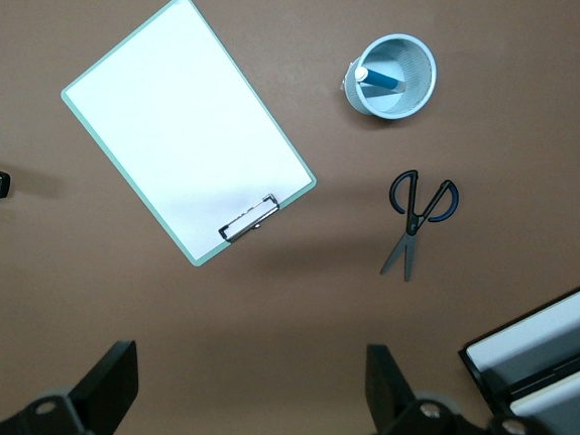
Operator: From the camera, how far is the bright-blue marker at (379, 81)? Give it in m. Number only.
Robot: 0.450
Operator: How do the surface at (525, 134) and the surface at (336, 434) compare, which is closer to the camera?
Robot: surface at (525, 134)
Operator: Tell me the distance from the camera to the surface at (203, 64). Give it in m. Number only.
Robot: 0.517
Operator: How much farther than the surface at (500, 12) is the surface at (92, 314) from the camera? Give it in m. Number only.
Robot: 0.099
